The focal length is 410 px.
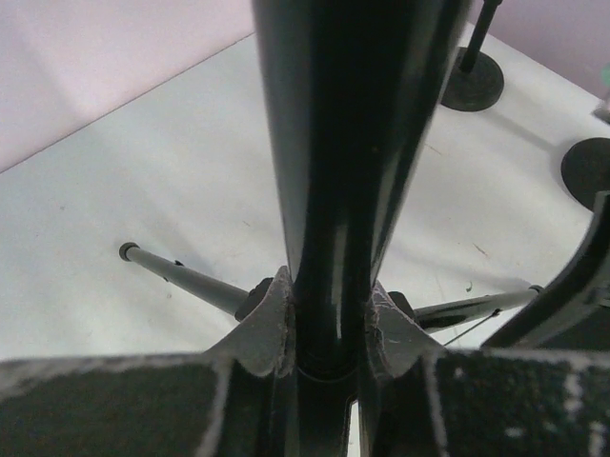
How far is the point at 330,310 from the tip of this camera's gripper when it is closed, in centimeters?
6.2

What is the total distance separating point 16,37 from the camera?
1.333 ft

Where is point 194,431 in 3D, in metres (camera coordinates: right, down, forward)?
(-0.008, 0.015, 0.031)

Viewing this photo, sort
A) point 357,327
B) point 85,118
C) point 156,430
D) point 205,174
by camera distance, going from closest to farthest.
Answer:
point 156,430, point 357,327, point 205,174, point 85,118

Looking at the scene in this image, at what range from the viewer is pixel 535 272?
40.5cm

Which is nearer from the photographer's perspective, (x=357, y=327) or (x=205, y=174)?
(x=357, y=327)

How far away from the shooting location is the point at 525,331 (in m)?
0.222

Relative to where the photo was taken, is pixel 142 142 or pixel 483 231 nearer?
pixel 483 231

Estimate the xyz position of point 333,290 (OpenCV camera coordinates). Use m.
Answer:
(0.006, 0.012, 0.081)

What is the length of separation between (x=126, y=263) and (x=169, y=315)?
0.074 meters

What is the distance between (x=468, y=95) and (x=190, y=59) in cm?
36.6

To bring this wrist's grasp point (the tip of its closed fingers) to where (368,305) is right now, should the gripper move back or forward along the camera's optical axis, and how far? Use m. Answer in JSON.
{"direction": "back", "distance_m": 0.047}

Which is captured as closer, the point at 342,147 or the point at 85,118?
the point at 342,147

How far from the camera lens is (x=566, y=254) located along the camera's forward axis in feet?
1.357

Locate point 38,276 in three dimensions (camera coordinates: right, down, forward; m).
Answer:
(-0.255, 0.046, 0.416)

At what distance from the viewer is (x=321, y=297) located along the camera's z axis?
3.30 inches

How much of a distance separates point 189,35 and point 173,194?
21.6 centimetres

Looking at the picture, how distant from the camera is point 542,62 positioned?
604mm

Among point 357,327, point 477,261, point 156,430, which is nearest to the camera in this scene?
point 156,430

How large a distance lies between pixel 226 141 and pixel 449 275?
296 mm

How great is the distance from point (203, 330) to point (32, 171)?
272 millimetres

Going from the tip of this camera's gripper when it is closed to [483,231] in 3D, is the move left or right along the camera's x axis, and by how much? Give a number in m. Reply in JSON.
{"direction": "right", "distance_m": 0.182}

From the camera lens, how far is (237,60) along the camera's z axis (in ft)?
1.835

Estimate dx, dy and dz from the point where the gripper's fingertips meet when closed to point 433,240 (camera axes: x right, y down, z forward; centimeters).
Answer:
(12.5, -0.6, 27.7)

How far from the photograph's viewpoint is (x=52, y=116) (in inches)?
18.75

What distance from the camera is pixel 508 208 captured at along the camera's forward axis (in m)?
0.444

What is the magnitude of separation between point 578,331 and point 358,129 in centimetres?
17.9
